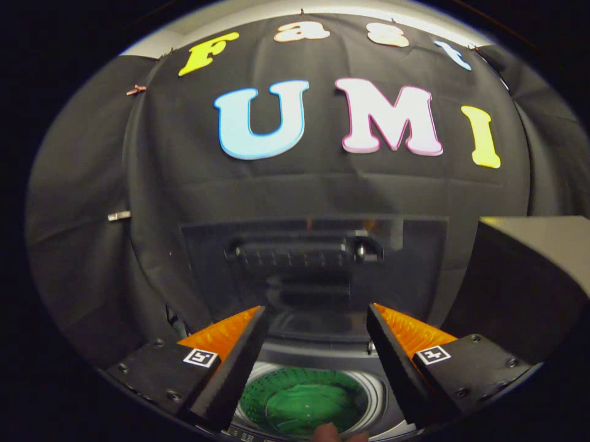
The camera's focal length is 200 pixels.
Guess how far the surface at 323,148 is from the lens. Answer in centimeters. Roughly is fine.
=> 56
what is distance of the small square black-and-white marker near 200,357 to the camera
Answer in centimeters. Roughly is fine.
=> 6
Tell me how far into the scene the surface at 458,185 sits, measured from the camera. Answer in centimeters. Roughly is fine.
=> 52
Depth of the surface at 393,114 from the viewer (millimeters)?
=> 501
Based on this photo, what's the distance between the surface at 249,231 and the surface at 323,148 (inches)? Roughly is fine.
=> 17
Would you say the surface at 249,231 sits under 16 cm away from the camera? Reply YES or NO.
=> NO
